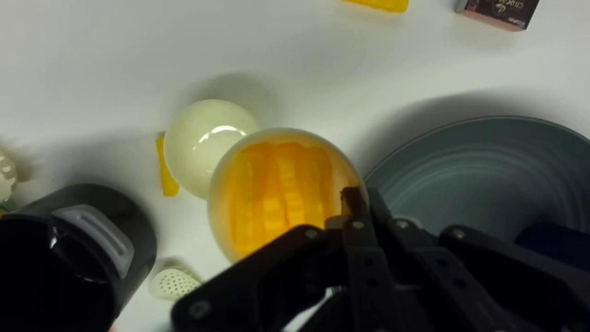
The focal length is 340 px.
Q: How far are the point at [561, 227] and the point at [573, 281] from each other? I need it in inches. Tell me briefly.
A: The distance separating the point at [561, 227] and the point at [573, 281] is roughly 9.3 inches.
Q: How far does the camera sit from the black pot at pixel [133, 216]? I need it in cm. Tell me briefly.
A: The distance between the lens and the black pot at pixel [133, 216] is 28.9 centimeters.
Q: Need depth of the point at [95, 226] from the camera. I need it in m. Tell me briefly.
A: The estimated depth of the point at [95, 226] from the camera is 0.230 meters.
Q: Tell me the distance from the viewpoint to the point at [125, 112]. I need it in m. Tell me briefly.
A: The point at [125, 112] is at a depth of 0.286 meters.
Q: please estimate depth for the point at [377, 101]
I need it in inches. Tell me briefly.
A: The point at [377, 101] has a depth from the camera of 11.0 inches.
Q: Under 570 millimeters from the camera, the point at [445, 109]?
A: Yes.
